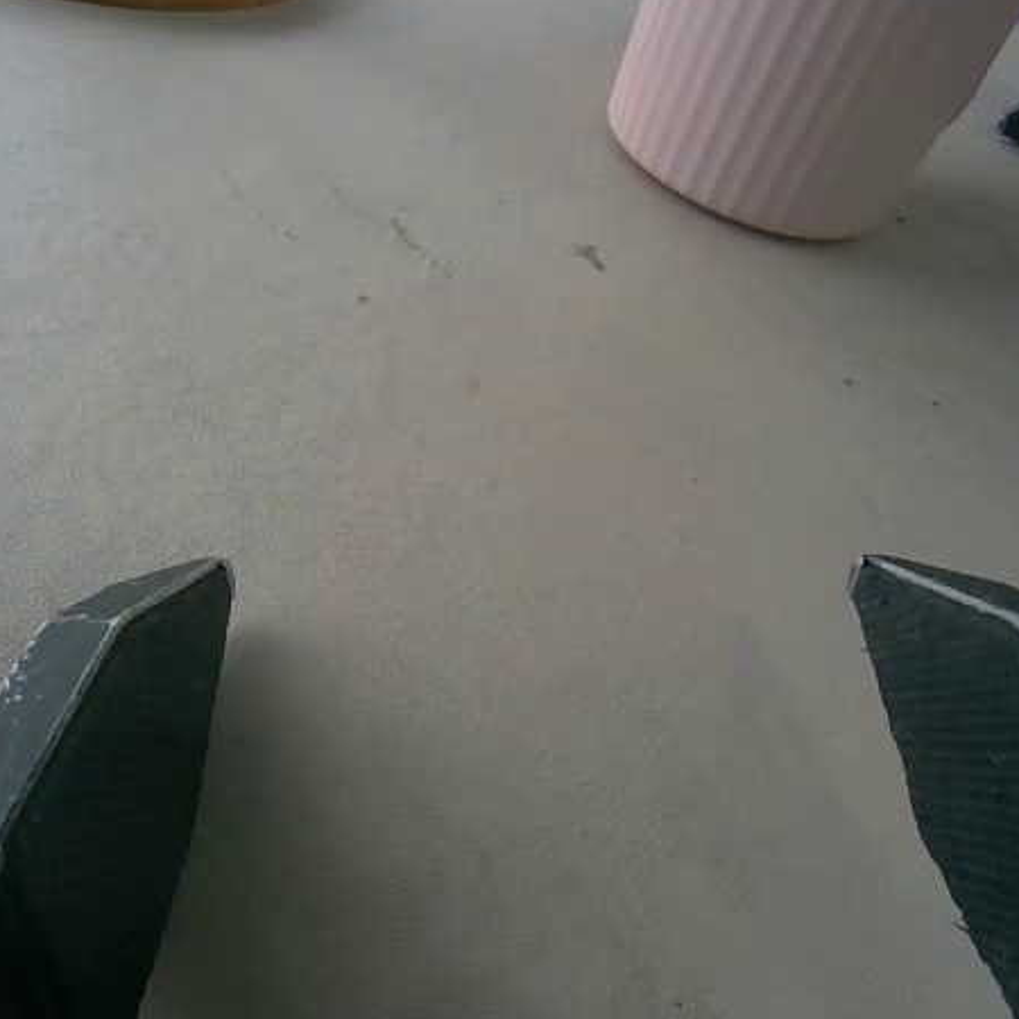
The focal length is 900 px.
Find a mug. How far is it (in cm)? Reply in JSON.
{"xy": [798, 89], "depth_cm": 18.5}
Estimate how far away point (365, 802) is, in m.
0.097
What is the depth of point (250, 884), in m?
0.089
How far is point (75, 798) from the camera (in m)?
0.064
